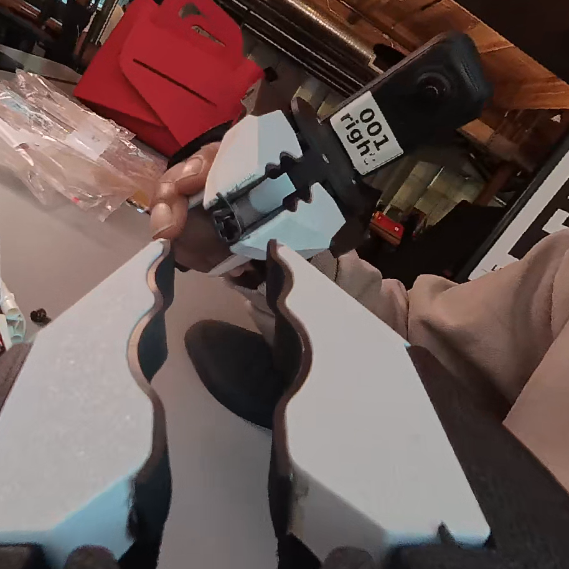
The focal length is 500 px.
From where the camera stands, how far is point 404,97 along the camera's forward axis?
0.28 metres

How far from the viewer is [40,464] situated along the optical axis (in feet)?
0.22

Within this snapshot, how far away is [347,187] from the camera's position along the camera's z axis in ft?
0.92

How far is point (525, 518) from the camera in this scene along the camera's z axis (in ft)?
0.23

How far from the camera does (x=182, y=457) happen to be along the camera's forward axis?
0.938ft

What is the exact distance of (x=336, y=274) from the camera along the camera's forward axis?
1.357ft

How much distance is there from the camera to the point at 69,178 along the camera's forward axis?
0.52 meters

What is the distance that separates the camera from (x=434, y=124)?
277 mm

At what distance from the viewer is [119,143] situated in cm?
59.6
